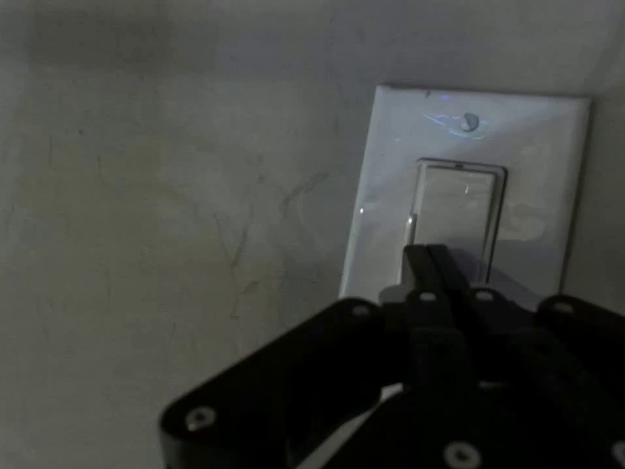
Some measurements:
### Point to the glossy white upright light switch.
x=474, y=189

